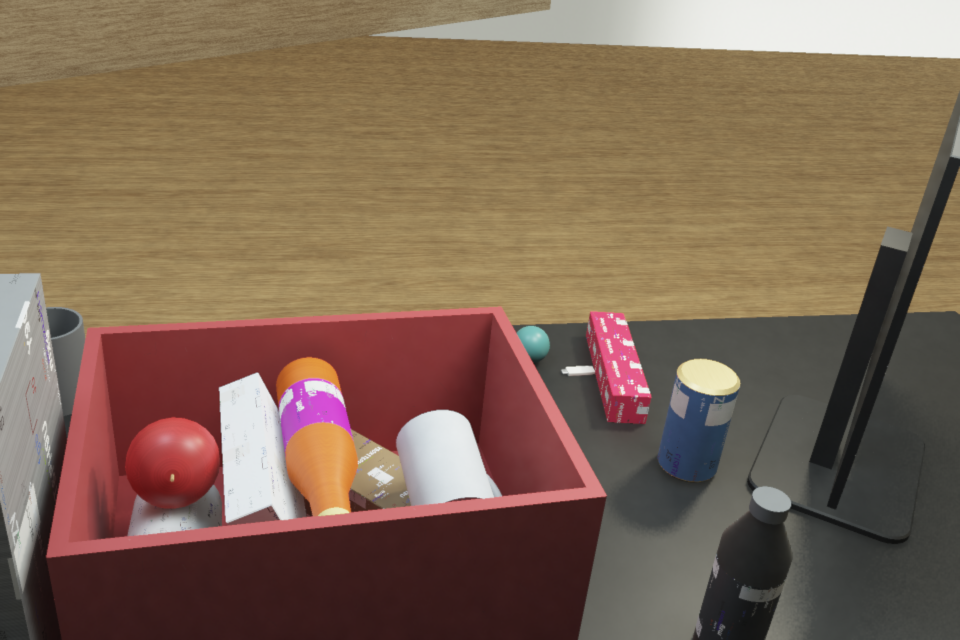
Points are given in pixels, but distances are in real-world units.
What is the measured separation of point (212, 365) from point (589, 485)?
1.296 ft

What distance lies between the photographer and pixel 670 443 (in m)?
1.015

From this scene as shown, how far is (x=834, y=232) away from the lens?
10.672ft

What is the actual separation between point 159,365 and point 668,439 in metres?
0.529

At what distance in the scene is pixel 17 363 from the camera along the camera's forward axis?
2.098ft

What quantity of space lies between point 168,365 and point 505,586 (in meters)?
0.389

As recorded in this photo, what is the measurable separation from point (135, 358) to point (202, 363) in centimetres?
6.1

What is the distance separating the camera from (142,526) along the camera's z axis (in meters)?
0.765

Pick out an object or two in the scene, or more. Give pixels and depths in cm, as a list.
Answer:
- monitor (883, 445): 110.0 cm
- plug (578, 371): 119.1 cm

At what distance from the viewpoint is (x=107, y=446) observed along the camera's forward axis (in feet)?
2.854

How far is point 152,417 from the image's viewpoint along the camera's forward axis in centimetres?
92.4

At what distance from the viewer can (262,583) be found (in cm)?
68.4

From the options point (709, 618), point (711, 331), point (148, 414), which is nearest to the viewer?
point (709, 618)

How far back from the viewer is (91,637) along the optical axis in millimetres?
669

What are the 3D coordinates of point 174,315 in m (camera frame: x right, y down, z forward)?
(-0.775, -0.011, 2.393)

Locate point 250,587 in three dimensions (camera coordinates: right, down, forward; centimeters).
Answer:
(-16.6, 19.4, 68.3)

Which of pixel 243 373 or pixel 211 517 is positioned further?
pixel 243 373
